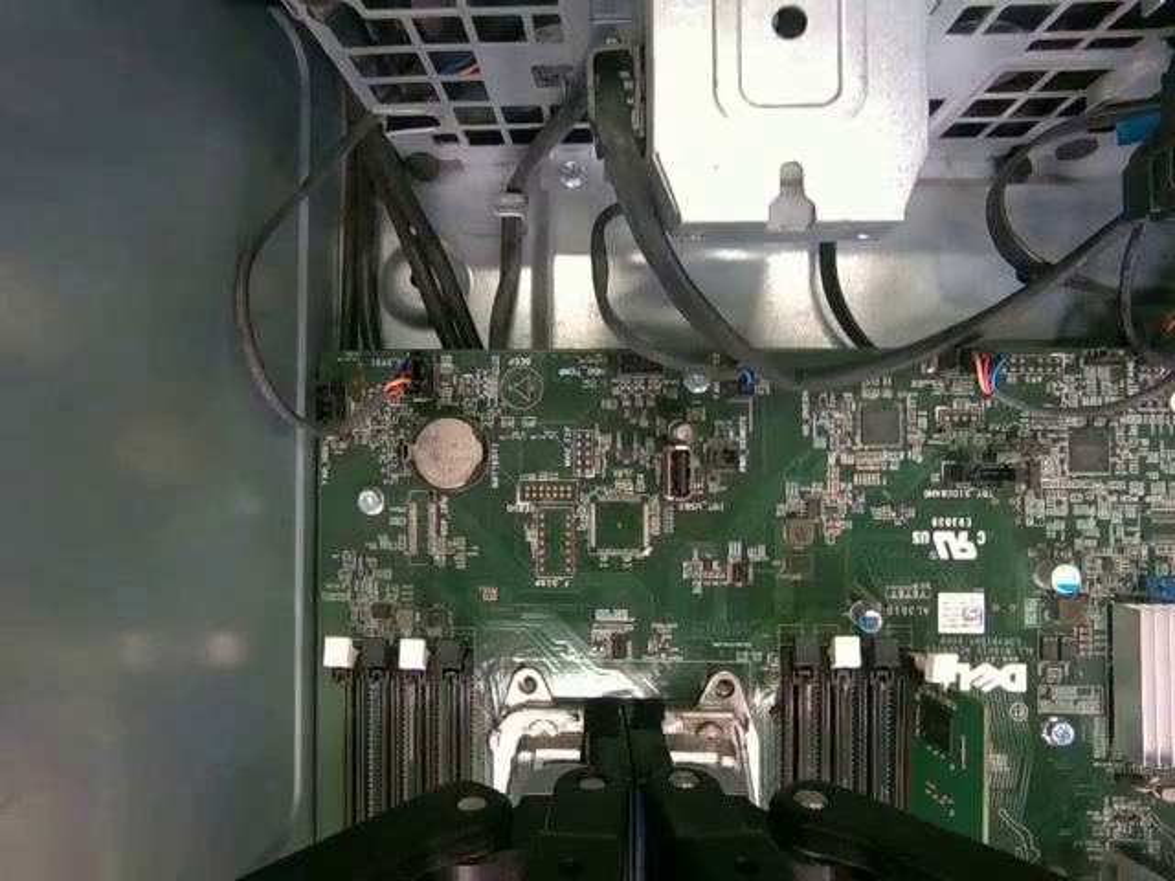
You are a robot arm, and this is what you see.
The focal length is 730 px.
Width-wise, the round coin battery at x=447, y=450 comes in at 0.021 m.
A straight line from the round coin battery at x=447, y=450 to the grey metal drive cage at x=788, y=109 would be 0.124 m long.
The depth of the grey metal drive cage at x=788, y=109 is 0.127 m.
